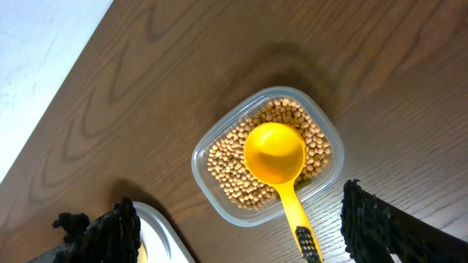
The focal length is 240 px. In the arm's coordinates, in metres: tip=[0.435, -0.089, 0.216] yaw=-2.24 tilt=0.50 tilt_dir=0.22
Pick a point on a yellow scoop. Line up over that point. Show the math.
Yellow scoop: pixel (275, 145)
Where the gripper would land: (293, 147)
Offset right in the image ~ -0.020 m
Offset up in the image ~ 0.001 m
Image right, in the arm's axes = (cos(yaw), sin(yaw)) = (cos(-2.24), sin(-2.24)) = (-0.620, -0.784)
Image up, in the arm's axes = (-sin(yaw), cos(yaw)) = (0.784, -0.620)
Move = offset right * image right + offset up * image up = -0.020 * (-0.620, -0.784) + 0.001 * (0.784, -0.620) = (0.013, 0.015) m
New position = tip + move = (0.435, -0.089) + (0.013, 0.015) = (0.448, -0.074) m
Length of the move = sqrt(0.013**2 + 0.015**2) = 0.01985 m
Lined up before the move (within 0.02 m)? 0.01985 < 0.02, so yes
